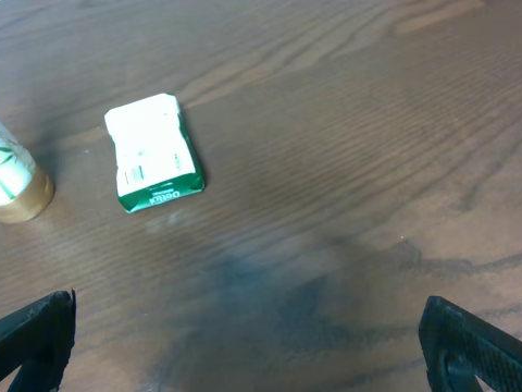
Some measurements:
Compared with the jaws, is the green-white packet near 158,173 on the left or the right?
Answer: left
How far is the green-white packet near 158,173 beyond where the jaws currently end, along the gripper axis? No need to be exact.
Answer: 0.15 meters
